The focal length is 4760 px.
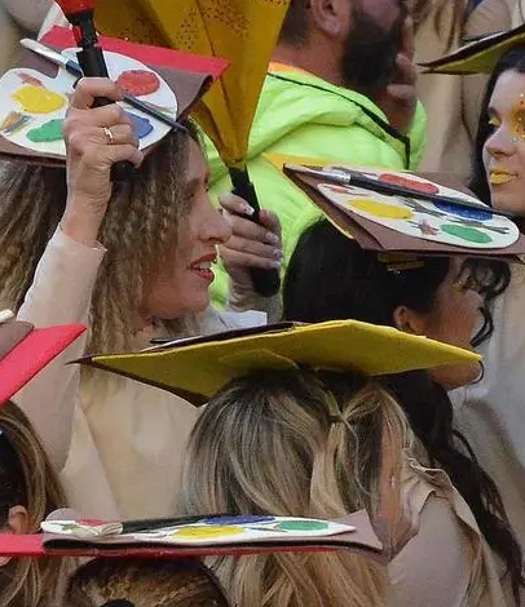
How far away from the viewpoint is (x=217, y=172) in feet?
33.6

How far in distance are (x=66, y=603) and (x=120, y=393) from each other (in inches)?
93.6

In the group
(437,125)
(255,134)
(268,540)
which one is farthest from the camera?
(437,125)

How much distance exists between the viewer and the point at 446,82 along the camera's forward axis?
11934mm

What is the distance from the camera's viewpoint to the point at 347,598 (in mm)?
6634

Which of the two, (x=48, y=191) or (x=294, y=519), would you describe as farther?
(x=48, y=191)

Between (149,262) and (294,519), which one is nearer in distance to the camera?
(294,519)

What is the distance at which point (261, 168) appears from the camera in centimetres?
1006

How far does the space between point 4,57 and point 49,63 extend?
4.16 metres

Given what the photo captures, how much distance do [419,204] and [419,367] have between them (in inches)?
42.0

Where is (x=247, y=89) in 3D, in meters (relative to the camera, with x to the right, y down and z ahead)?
(-0.03, -0.40, 8.92)

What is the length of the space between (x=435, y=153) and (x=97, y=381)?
11.9 ft

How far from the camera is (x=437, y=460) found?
8613 mm

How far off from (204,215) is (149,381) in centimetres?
128

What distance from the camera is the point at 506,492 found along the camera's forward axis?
9.42 metres

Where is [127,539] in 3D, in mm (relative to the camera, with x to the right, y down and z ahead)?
(-159, 277, 5599)

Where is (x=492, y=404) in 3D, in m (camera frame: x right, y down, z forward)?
(0.46, 0.20, 9.60)

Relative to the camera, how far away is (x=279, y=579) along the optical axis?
6.64 m

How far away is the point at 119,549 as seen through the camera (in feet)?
18.3

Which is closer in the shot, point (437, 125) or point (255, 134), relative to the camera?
point (255, 134)

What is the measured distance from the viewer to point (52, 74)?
8.72m

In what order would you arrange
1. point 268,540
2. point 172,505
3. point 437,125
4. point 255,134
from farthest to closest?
1. point 437,125
2. point 255,134
3. point 172,505
4. point 268,540

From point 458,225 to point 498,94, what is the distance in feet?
6.23
